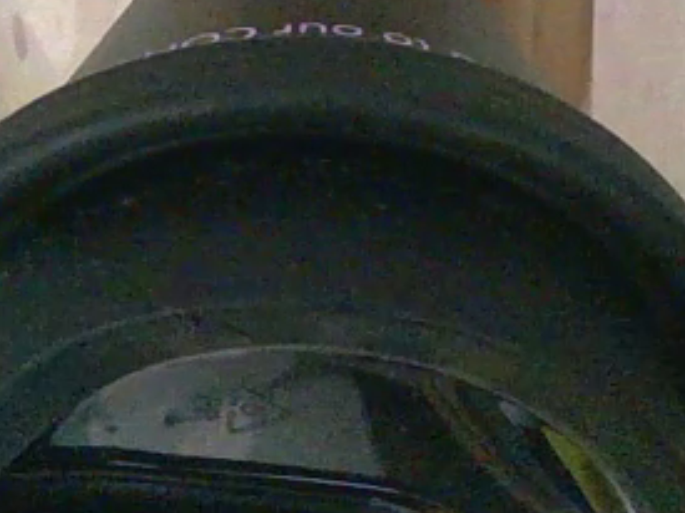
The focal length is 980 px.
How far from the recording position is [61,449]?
7.4cm

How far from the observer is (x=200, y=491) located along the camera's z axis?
0.075m

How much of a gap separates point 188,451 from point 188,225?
0.017 m

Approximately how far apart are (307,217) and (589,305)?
23 millimetres

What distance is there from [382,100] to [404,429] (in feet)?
0.080

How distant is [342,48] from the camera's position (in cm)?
7.6

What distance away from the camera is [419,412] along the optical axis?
0.074 meters

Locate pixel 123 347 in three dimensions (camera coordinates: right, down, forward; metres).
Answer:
(-0.015, 0.006, 0.066)

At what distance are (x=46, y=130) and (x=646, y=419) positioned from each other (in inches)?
1.94

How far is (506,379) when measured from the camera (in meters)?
0.068

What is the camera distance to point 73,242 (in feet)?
0.239

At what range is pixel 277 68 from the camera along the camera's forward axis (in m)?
0.073

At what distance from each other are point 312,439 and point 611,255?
0.029m

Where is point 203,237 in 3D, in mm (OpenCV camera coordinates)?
(-10, -1, 69)

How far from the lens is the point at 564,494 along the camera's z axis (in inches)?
3.06

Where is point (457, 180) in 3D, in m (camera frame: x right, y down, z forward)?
(0.009, -0.006, 0.076)

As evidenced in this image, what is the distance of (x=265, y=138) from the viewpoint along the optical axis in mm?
74

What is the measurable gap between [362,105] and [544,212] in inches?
0.71
